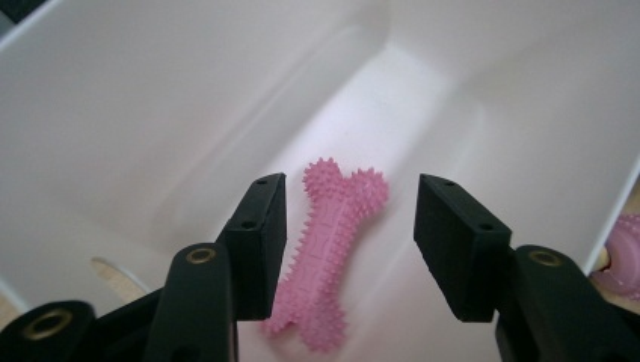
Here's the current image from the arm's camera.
**Question:** camera to point [38, 207] distance pls
In cm, please. Round it.
**Answer:** 12

**Question:** How far is it from the white tub at [151, 113] over to the pink bone toy at [329, 257] in cm? Round it.
**Answer:** 13

**Question:** Please estimate how far point [38, 207] lies from point [369, 214]. In cm, please. Round it.
**Answer:** 17

**Question:** Need to know if the white tub at [151, 113] is further from the camera than point [376, 217]. Yes or no?
**Answer:** no

